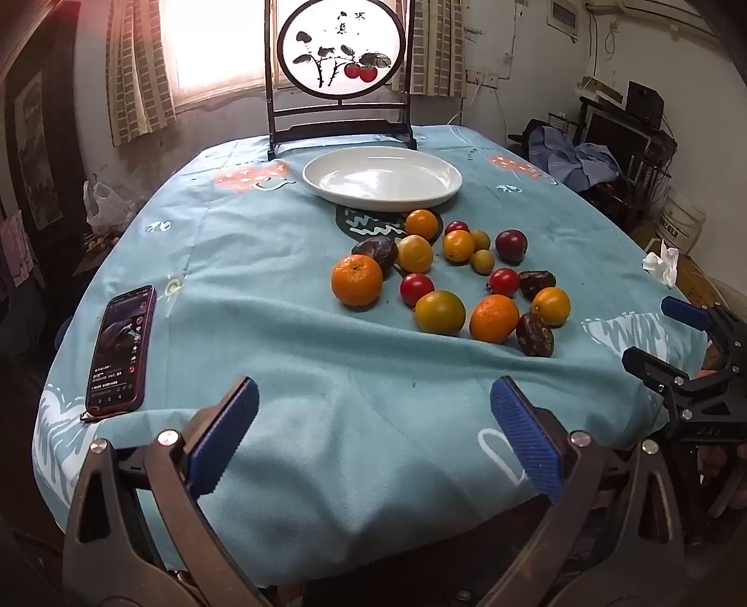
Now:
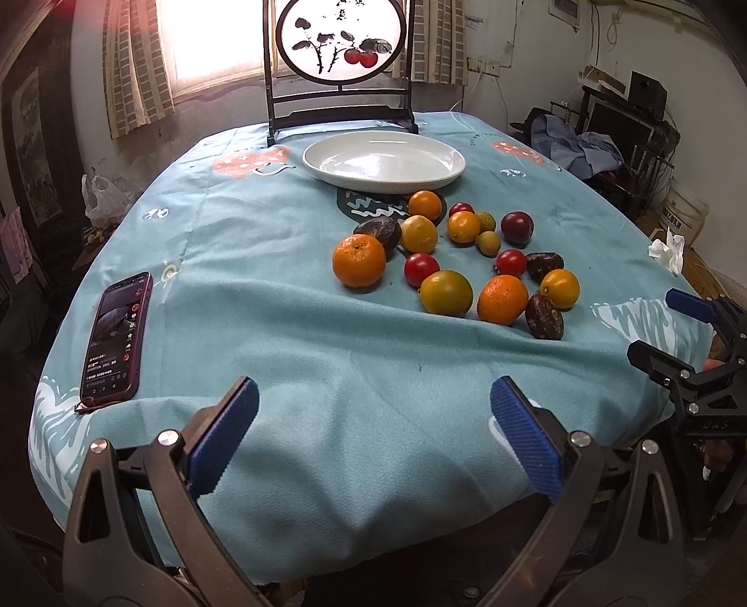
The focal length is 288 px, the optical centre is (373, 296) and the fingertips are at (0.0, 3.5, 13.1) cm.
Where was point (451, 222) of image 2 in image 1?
[447, 241]
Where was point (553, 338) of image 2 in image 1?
[542, 355]
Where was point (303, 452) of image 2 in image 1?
[303, 462]
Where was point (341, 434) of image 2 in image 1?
[339, 446]
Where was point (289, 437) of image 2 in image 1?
[290, 448]
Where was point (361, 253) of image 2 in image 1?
[359, 274]
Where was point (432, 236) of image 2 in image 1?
[428, 256]
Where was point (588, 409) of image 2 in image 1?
[577, 423]
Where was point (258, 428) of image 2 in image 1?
[261, 440]
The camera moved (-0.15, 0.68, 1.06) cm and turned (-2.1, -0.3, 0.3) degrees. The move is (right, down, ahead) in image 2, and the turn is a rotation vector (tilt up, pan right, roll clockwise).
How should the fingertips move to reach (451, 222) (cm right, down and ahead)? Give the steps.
Same point in image 1: (447, 241)
Lens distortion: small
Corrected for the turn = (447, 241) rotated by (2.1, 0.3, -0.3) degrees = (449, 229)
Parallax in y = 229 − 222 = 7 px, too small to triangulate
Depth ≈ 29.0 cm
Right of the camera ≈ 8.2 cm
Down from the camera ≈ -7.8 cm
Offset = (right, down, depth) − fingertips = (8.2, -7.8, 29.0) − (0.0, 3.5, 13.1) = (8.2, -11.3, 15.9) cm
Between the fingers? no
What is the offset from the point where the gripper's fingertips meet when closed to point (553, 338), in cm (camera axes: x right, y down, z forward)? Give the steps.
Same point in image 1: (542, 355)
Lens distortion: too large to triangulate
Depth ≈ 18.9 cm
Right of the camera ≈ 13.8 cm
Down from the camera ≈ 3.2 cm
Offset = (right, down, depth) − fingertips = (13.8, 3.2, 18.9) − (0.0, 3.5, 13.1) = (13.8, -0.3, 5.8) cm
Between the fingers? no
